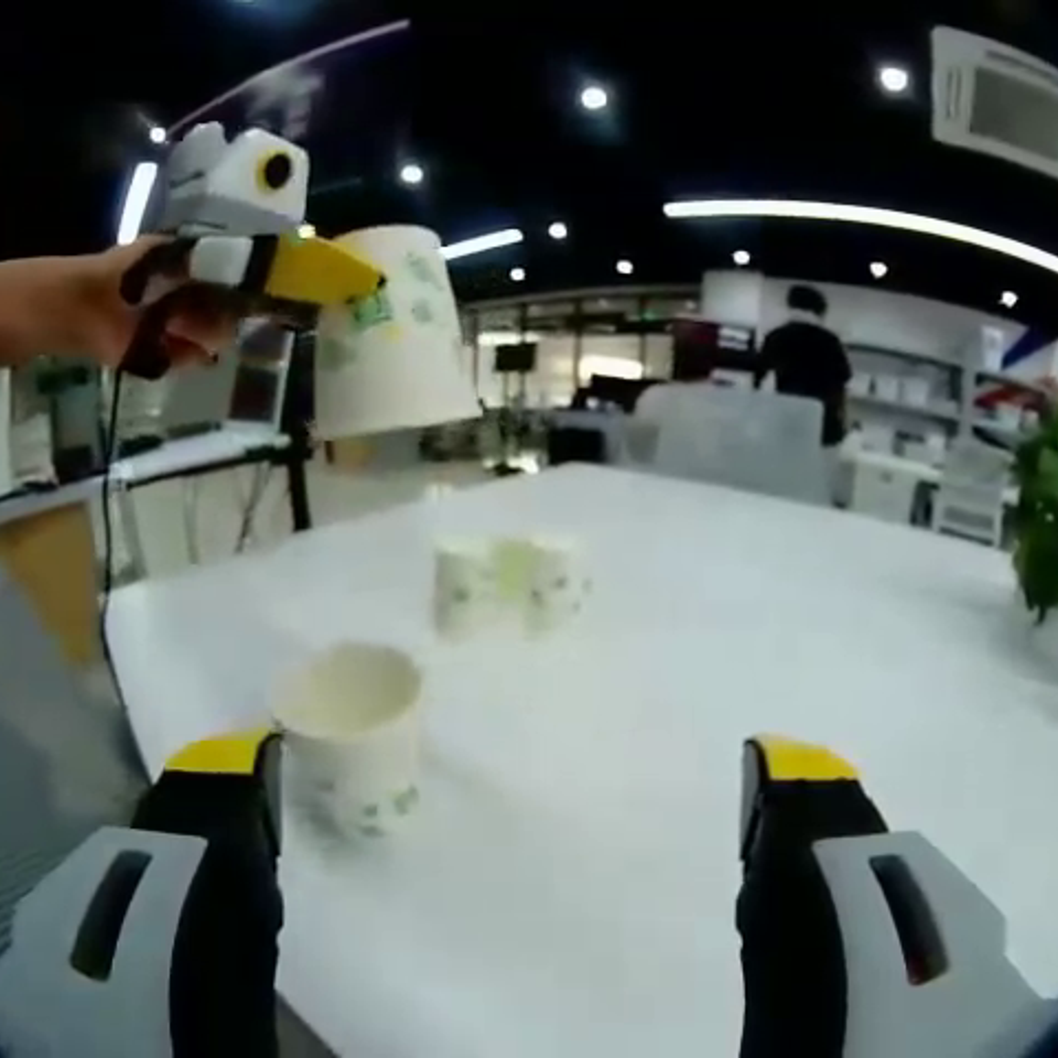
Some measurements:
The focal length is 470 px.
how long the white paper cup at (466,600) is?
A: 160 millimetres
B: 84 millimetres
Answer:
B
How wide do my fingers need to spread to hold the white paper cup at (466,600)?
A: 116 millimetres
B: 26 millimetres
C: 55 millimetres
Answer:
C
